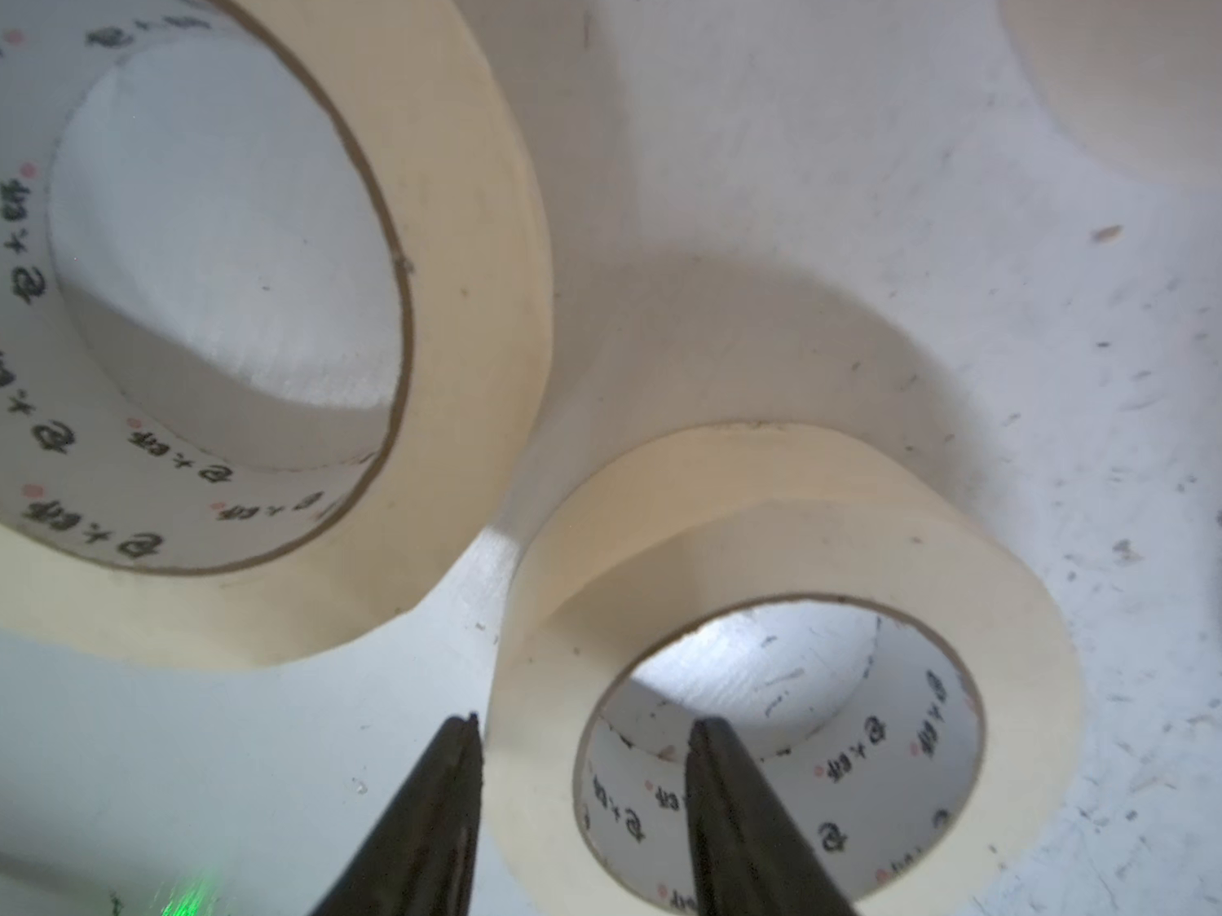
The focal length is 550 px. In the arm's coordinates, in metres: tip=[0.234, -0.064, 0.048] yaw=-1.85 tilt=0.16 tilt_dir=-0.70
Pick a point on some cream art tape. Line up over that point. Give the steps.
Cream art tape: pixel (745, 538)
Going straight down, the gripper lands at: (586, 729)
Error right in the picture ≈ 0.025 m
Error up in the picture ≈ 0.035 m
Picture right, in the arm's axes = (cos(yaw), sin(yaw)) = (cos(-1.85), sin(-1.85)) = (-0.276, -0.961)
Picture up, in the arm's axes = (-sin(yaw), cos(yaw)) = (0.961, -0.276)
Move = error right · picture right + error up · picture up = 0.025 · (-0.276, -0.961) + 0.035 · (0.961, -0.276) = (0.027, -0.034) m
New position = tip + move = (0.234, -0.064) + (0.027, -0.034) = (0.261, -0.098) m
Length of the move = √(0.027² + (-0.034)²) = 0.043 m
Already lined up (within 0.02 m)? 0.043 ≥ 0.02, so no
